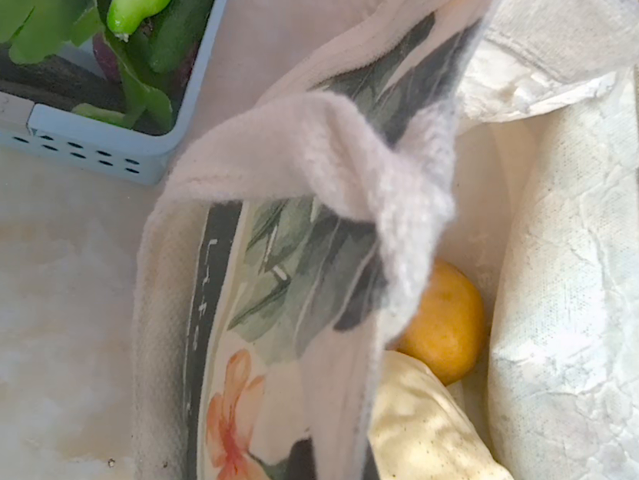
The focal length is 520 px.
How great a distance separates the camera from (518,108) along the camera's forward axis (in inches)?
6.51

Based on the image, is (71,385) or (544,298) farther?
(71,385)

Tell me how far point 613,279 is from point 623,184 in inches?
1.26

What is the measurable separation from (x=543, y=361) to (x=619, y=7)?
0.120m

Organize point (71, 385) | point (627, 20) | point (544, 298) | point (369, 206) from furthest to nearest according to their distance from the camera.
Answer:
point (71, 385)
point (544, 298)
point (627, 20)
point (369, 206)

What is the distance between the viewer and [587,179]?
0.183 m

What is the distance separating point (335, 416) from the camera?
0.076m

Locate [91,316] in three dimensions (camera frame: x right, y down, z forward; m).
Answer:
(-0.125, 0.037, 0.291)

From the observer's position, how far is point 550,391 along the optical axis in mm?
197

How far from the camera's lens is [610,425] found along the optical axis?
0.192 m

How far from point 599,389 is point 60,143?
0.877ft

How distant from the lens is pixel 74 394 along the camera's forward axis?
0.281m

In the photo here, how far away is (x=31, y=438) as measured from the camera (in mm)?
271

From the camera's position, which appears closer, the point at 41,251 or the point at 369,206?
the point at 369,206

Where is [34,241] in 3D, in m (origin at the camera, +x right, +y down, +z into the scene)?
(-0.157, -0.001, 0.288)

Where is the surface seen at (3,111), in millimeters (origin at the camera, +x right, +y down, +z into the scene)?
(-136, -53, 218)

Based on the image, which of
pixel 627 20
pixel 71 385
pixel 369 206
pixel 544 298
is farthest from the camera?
pixel 71 385

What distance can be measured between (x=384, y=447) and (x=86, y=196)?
217 millimetres

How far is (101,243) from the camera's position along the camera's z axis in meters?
0.299

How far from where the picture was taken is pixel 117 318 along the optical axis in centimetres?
29.4

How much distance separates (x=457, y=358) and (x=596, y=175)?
0.306 ft

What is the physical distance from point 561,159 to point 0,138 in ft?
0.958
